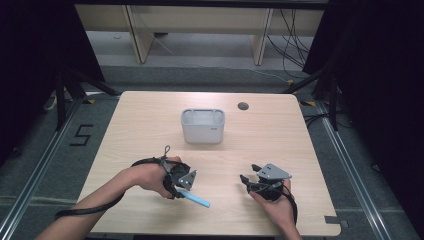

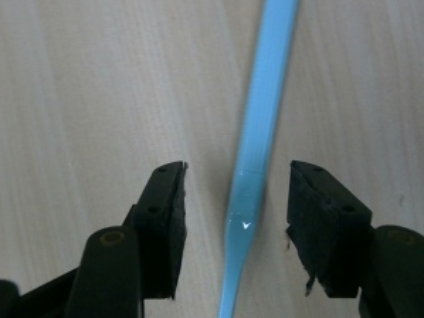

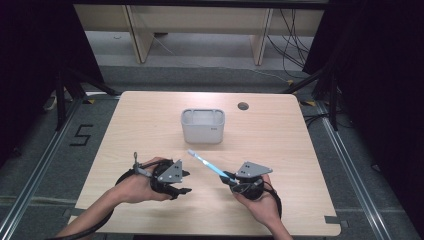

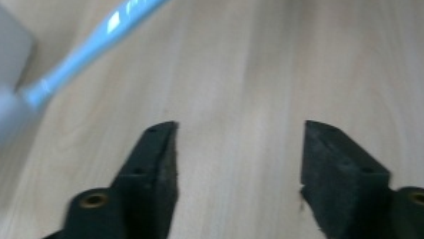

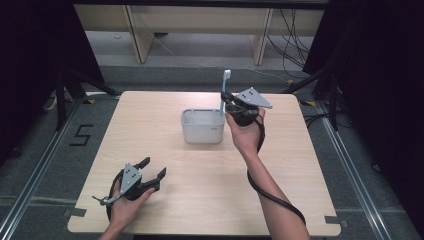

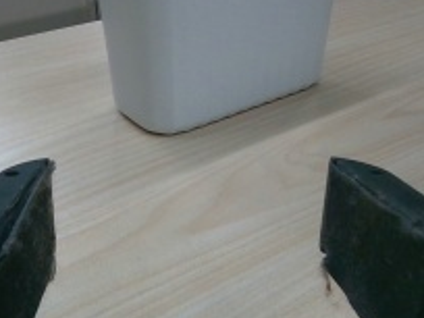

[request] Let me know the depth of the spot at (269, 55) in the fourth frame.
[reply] 205 millimeters.
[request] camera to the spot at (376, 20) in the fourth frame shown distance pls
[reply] 198 millimeters.
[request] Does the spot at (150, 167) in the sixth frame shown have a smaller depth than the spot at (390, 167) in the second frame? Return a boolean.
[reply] False
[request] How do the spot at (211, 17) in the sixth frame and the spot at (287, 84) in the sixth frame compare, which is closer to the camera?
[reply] The spot at (211, 17) in the sixth frame.
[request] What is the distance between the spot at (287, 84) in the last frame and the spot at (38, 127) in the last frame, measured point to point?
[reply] 165 millimeters.
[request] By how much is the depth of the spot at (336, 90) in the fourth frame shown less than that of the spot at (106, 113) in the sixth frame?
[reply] 111 millimeters.
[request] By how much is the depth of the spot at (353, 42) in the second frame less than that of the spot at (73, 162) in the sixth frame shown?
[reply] 119 millimeters.
